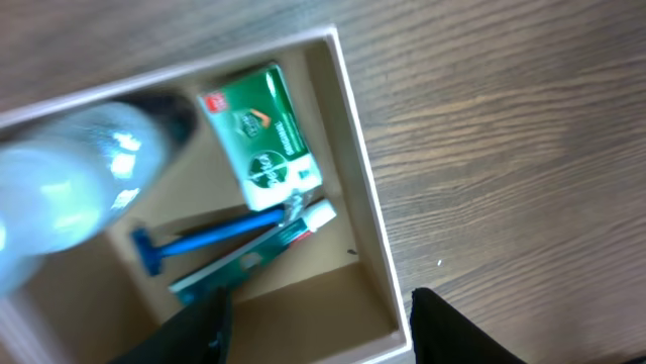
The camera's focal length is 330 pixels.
Prompt: The green packet located at x=247, y=109: left or right of the hand?
A. right
B. left
Response: B

Prompt: Distance from the jaw tips to the green packet located at x=247, y=109 along the approach axis?
A. 5.6 inches
B. 9.7 inches
Response: A

Prompt: What vertical jog, in the gripper's frame, puts the fingertips in line with the green packet located at x=247, y=109?
A. down 0.8 inches
B. up 0.8 inches
Response: B

